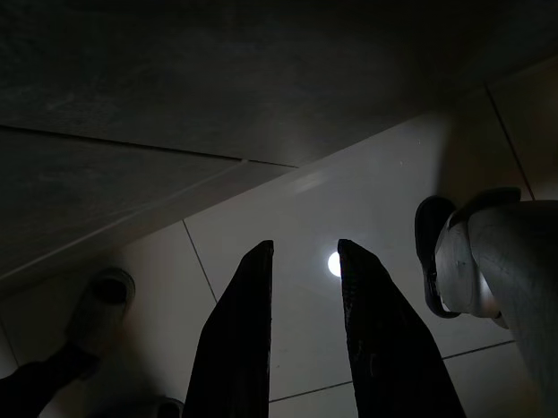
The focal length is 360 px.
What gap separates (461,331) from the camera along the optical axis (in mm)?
600

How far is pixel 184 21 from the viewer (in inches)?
3.50

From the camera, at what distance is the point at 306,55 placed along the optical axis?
0.471 feet

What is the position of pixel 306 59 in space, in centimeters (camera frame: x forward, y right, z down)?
(14.8, 1.1, -6.2)

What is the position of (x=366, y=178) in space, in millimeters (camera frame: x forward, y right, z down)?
(611, 151, -51)

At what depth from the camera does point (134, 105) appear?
4.98 inches

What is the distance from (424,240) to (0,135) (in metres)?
0.584

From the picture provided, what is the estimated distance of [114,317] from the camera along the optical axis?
74.8 cm

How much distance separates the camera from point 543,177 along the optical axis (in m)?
0.549

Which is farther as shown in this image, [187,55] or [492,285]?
[492,285]

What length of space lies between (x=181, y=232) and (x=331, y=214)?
30.1cm

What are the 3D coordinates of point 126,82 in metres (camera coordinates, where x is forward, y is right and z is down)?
(0.108, -0.046, -0.038)

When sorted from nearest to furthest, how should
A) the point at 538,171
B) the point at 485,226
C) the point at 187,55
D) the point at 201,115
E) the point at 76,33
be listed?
the point at 76,33, the point at 187,55, the point at 201,115, the point at 485,226, the point at 538,171

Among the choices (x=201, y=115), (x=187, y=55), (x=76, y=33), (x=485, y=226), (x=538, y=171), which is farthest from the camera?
(x=538, y=171)

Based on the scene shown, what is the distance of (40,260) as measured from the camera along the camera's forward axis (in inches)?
17.01

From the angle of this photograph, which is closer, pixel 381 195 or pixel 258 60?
pixel 258 60

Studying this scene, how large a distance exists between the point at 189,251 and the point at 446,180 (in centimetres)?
49.1

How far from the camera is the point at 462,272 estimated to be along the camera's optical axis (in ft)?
0.866

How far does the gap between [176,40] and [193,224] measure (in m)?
0.625

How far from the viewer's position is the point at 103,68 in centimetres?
9.6

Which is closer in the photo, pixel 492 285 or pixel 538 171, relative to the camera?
pixel 492 285

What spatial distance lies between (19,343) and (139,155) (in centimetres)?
93.1

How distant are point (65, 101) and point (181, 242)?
0.628 m
